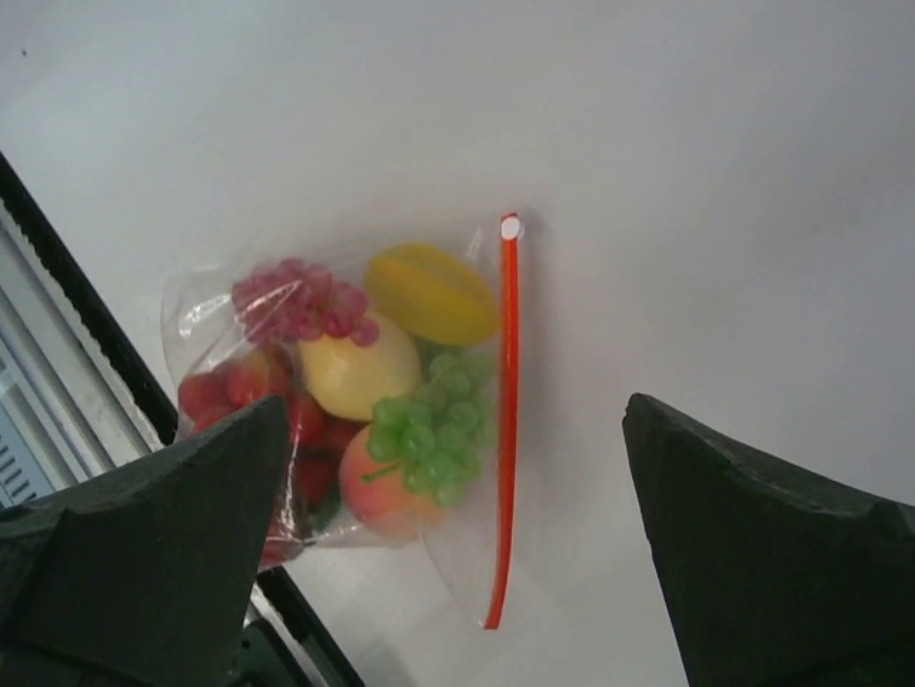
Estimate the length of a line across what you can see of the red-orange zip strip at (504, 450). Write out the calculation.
True span ~ 26.3 cm
Opposite edges: (496, 628), (515, 214)
Span in the image = sqrt((515 - 496)**2 + (628 - 214)**2) = 414 px
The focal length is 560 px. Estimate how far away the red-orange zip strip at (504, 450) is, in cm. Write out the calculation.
Distance from the camera = focal length * true span / span in the image = 560 * 26.3 / 414 = 35.6 cm
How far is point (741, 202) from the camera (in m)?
0.40
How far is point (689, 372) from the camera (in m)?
0.39
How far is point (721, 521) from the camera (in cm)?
9.5
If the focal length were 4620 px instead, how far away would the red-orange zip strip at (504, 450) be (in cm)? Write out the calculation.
Distance from the camera = focal length * true span / span in the image = 4620 * 26.3 / 414 = 293.5 cm
